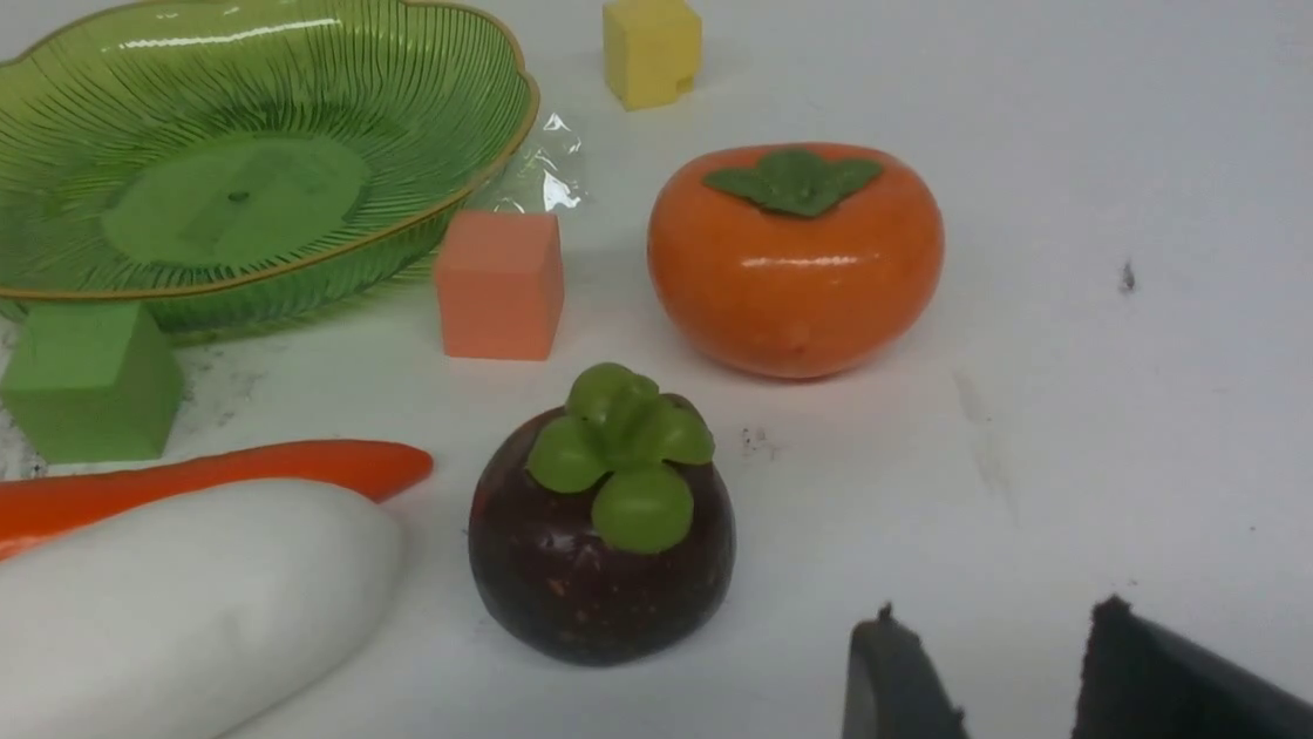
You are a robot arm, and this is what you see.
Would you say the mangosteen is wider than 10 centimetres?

No

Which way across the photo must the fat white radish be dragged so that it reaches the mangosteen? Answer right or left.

Right

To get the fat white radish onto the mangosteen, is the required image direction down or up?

Up

